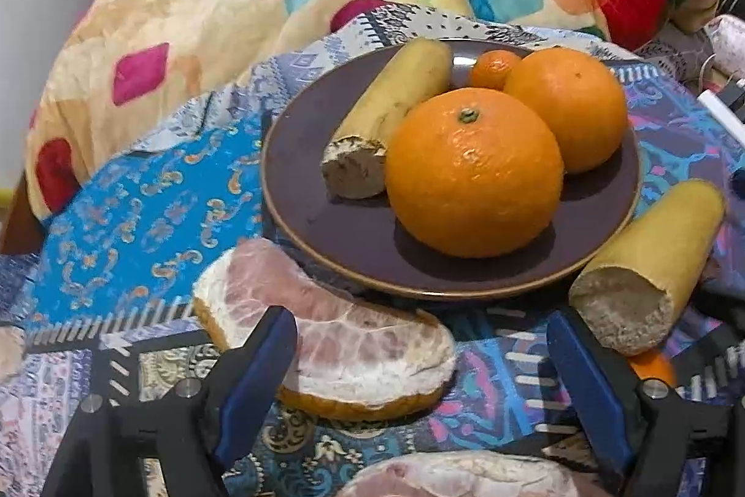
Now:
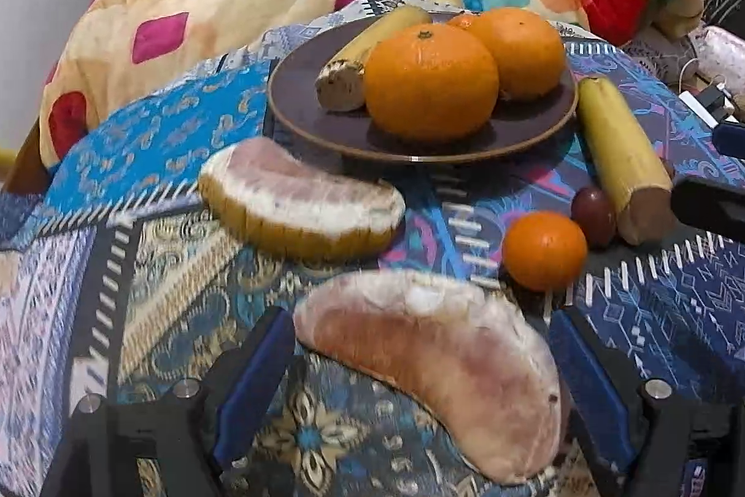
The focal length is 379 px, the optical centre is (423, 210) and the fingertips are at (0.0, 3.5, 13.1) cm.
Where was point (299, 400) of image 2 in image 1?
out of view
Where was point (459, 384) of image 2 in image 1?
out of view
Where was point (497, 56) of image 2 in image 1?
[556, 127]
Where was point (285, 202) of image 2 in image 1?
[308, 366]
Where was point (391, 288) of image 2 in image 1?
[458, 482]
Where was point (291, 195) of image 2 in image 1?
[314, 354]
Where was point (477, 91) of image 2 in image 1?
[541, 197]
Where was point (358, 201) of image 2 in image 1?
[400, 357]
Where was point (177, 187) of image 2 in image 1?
[171, 306]
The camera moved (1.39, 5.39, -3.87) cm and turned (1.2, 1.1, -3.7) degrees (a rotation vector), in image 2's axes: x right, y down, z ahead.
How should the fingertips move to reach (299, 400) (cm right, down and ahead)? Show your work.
Same point in image 1: out of view, so can't triangulate
Depth by eye ≈ 11.6 cm
Right of the camera ≈ -4.3 cm
Down from the camera ≈ 6.7 cm
From the fingertips = (right, down, depth) − fingertips = (-4.3, 6.7, 11.6) − (0.0, 3.5, 13.1) = (-4.3, 3.2, -1.5) cm
Between the fingers? no
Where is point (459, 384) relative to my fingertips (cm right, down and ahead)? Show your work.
Same point in image 1: out of view, so can't triangulate
Depth by eye ≈ 11.1 cm
Right of the camera ≈ 1.2 cm
Down from the camera ≈ 5.5 cm
From the fingertips = (right, down, depth) − fingertips = (1.2, 5.5, 11.1) − (0.0, 3.5, 13.1) = (1.2, 2.0, -2.0) cm
Between the fingers? maybe
